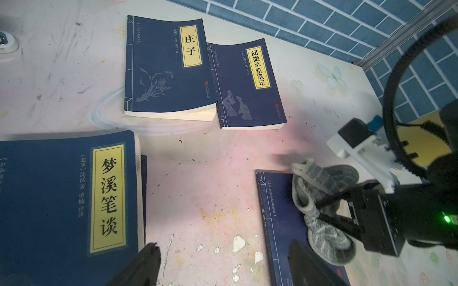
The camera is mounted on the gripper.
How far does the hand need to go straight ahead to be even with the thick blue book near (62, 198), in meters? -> Around 0.050 meters to go.
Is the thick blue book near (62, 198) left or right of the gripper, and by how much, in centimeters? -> 14.6 centimeters to the left, approximately.
